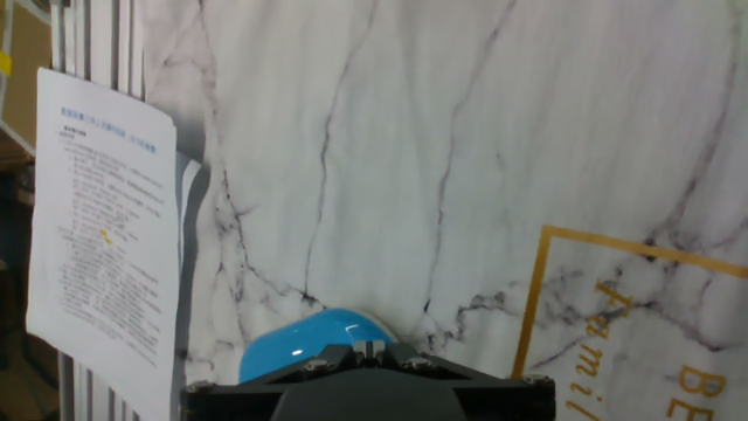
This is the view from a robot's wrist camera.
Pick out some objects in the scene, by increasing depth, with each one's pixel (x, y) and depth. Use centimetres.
white printed paper: [104, 271], 51.1 cm
cardboard box: [30, 42], 130.2 cm

